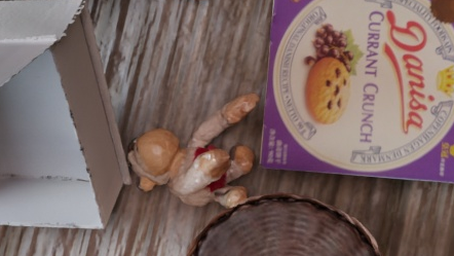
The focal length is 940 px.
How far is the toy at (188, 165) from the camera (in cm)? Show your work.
Endpoints: (127, 153), (254, 153)
Physical span ≈ 9.4 cm
Apparent span = 254 − 127 = 127 px
Depth = focal length × physical span / apparent span = 940 × 9.4 / 127 = 69.6 cm
